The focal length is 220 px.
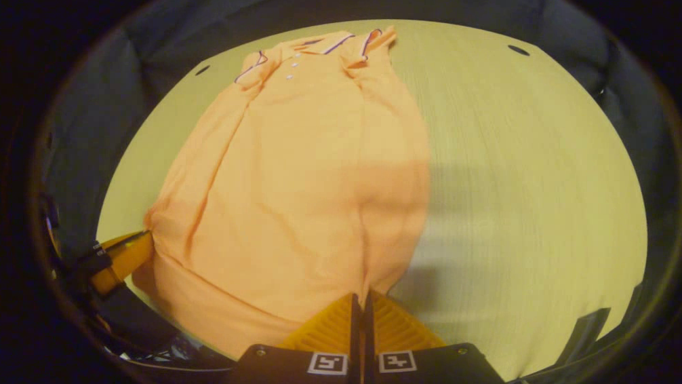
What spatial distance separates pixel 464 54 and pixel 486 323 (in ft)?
1.36

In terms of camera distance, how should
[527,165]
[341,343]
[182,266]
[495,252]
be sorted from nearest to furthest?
[341,343]
[495,252]
[527,165]
[182,266]

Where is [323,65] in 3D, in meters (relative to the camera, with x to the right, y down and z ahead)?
(-0.033, -0.222, 0.284)

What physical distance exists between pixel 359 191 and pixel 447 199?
6.9 centimetres

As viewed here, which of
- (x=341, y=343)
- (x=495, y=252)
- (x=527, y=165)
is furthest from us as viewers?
(x=527, y=165)

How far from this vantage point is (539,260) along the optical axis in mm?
108

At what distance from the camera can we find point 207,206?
0.20m

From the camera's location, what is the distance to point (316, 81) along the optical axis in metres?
0.26

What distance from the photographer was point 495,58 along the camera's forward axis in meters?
0.24

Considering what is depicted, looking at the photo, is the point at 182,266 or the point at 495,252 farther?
the point at 182,266

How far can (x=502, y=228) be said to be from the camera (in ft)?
0.43

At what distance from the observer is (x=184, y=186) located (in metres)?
0.22

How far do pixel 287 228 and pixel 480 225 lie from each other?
149 mm

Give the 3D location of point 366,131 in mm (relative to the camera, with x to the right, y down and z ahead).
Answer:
(23, -65, 195)

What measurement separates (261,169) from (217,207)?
6.3 centimetres

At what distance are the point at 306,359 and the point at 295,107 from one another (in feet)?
0.85

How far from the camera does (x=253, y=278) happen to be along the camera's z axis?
15.6 cm

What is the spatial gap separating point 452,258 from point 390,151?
0.359ft

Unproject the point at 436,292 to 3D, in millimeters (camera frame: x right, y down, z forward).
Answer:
(64, 77, 123)

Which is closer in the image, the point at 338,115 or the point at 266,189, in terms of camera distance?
the point at 266,189

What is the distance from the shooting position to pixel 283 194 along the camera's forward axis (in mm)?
184

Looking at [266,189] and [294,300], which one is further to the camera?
[266,189]

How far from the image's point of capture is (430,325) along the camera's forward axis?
0.11 metres
